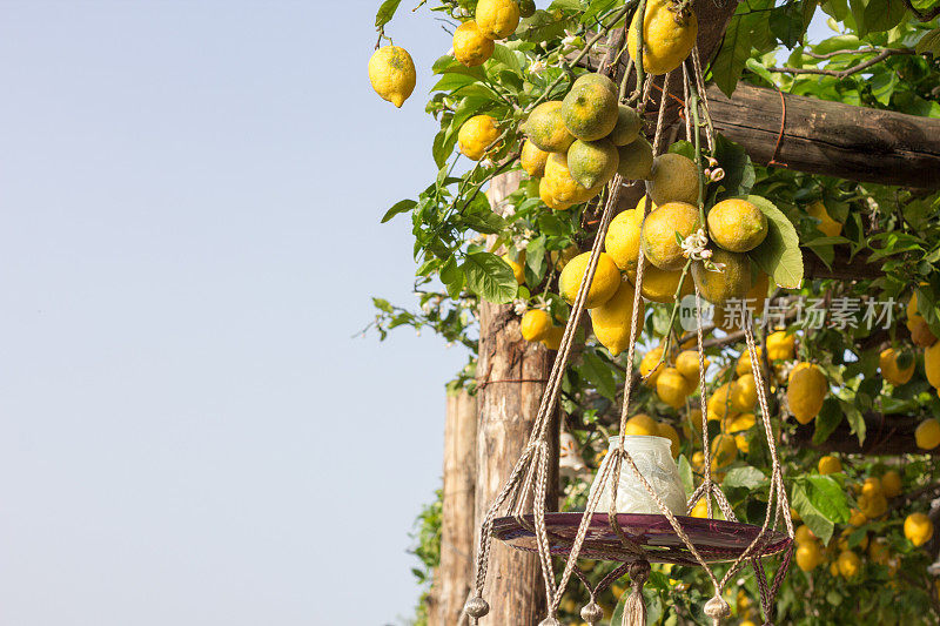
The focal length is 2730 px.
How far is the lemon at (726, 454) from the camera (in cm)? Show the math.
Edge pixels: (721, 433), (721, 467)
True size ≈ 5.8 cm
Size in pixels = 467 − 433 = 34 px
Distance from the camera = focal length × true size / size in pixels = 2730 × 5.8 / 34 = 465.7 cm
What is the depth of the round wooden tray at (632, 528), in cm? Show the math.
Edge pixels: (491, 530), (788, 545)
True size ≈ 29.3 cm
Size in pixels = √((788 − 491)² + (545 − 530)²) = 297 px
Distance from the camera = focal length × true size / size in pixels = 2730 × 29.3 / 297 = 269.3 cm
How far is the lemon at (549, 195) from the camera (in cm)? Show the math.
Edge pixels: (539, 179), (569, 208)
True size ≈ 4.3 cm
Size in pixels = √((569 − 539)² + (208 − 179)²) = 42 px
Distance from the camera = focal length × true size / size in pixels = 2730 × 4.3 / 42 = 279.5 cm
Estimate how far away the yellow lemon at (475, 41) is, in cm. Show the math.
Edge pixels: (455, 30), (486, 61)
True size ≈ 4.8 cm
Size in pixels = √((486 − 455)² + (61 − 30)²) = 44 px
Distance from the camera = focal length × true size / size in pixels = 2730 × 4.8 / 44 = 297.8 cm
